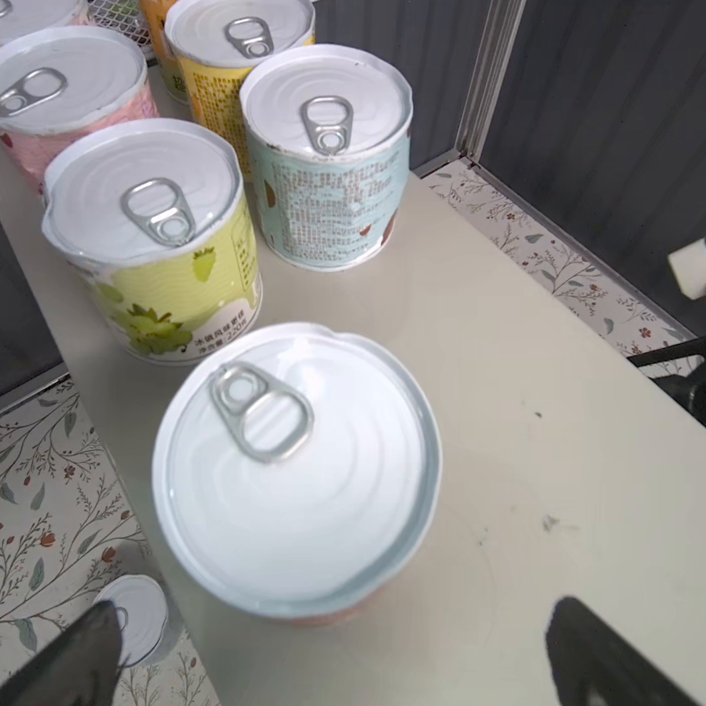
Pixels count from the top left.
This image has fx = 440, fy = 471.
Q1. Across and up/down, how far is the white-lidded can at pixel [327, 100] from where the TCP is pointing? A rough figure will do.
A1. 0 cm left / 10 cm up

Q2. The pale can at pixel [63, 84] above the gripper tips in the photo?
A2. yes

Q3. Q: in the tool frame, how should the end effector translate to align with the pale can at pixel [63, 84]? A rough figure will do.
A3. 12 cm left / 11 cm up

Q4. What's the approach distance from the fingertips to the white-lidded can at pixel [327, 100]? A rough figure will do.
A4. 16 cm

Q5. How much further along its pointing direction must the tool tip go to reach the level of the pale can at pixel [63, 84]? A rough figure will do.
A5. 17 cm

